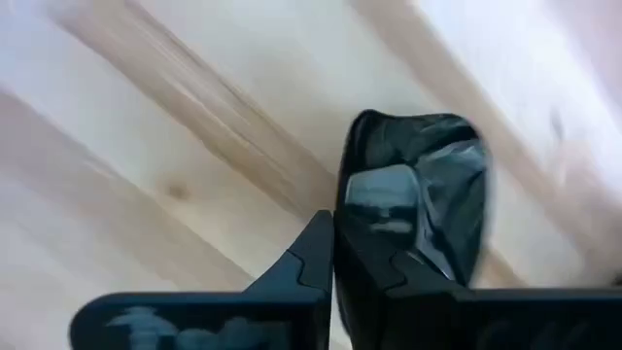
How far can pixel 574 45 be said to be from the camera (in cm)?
13.3

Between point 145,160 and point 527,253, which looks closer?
point 145,160

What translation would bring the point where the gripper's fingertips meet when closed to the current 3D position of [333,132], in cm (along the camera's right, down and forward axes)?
(0.0, -3.5, 2.0)

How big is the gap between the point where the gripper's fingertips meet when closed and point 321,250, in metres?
0.036

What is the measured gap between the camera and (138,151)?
12.2cm

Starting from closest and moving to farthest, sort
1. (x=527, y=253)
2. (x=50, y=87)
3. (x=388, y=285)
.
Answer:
(x=388, y=285)
(x=50, y=87)
(x=527, y=253)

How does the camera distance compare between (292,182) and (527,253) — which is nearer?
(292,182)

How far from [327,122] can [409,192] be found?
0.043 metres

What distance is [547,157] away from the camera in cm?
14.3

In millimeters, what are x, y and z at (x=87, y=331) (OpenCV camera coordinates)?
(-25, 18, 36)

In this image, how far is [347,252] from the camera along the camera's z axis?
0.268 ft

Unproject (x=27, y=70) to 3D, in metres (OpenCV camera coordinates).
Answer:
(-0.100, -0.036, 0.111)

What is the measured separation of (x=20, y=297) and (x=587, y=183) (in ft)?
0.842

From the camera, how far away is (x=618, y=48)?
0.445 feet

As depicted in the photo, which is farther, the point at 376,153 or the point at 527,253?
the point at 527,253

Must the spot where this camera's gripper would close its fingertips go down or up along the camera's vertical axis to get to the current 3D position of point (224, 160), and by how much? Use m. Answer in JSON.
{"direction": "up", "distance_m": 0.023}

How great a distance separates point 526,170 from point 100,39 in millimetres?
183

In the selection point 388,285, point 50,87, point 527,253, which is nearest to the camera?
point 388,285

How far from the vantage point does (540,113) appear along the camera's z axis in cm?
13.8

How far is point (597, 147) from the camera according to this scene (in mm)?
145

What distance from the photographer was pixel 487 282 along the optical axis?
155mm

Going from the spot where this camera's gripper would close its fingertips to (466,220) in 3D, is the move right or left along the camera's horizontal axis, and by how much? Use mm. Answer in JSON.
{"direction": "right", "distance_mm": 58}

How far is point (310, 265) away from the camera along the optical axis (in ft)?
0.218

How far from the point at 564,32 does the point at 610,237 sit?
0.346 ft

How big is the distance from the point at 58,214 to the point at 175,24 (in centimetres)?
8.7

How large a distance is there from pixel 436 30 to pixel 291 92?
63mm

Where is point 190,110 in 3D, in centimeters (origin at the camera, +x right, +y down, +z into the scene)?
(-4.5, -2.4, 12.1)
